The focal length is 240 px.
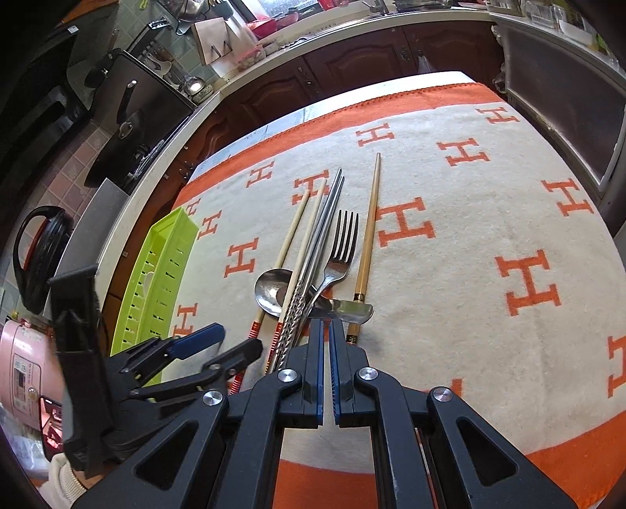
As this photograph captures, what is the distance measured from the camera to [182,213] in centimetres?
30.9

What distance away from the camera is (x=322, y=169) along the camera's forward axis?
27.1cm

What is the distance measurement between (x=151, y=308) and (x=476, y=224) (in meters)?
0.357

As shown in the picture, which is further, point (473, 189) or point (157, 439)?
point (473, 189)

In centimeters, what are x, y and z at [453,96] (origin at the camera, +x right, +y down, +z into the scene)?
(18.9, -25.0, 24.5)

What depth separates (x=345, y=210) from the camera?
22.4 cm

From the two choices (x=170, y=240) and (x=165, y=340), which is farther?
(x=170, y=240)

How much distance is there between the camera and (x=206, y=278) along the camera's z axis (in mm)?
272

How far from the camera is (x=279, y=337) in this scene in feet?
0.571

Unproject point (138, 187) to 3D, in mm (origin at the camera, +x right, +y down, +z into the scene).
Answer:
(-433, -189, 414)

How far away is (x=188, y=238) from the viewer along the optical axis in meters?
0.321

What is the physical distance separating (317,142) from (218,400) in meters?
0.331

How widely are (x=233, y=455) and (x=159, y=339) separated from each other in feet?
0.642

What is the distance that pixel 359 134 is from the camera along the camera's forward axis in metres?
0.278

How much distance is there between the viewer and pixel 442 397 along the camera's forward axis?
0.064 m

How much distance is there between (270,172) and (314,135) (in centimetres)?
8.8

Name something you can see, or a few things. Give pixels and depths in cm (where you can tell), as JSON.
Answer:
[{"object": "pink cooker", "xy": [20, 363]}, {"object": "cloth", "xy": [488, 219], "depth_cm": 15.6}, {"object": "black kettle", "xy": [38, 255]}]
